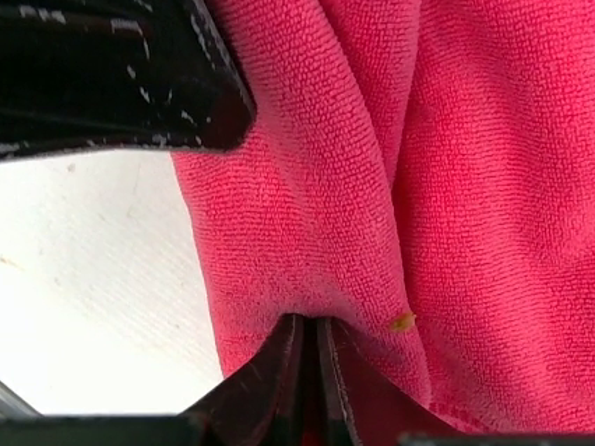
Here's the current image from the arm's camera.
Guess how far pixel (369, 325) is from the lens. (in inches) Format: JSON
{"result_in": 4.9}

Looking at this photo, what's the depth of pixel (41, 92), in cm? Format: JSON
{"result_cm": 9.5}

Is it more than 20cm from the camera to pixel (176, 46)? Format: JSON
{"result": false}

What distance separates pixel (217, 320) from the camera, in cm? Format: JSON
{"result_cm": 14.8}

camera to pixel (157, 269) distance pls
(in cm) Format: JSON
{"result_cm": 18.8}

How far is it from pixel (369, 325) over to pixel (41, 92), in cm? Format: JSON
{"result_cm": 8.1}

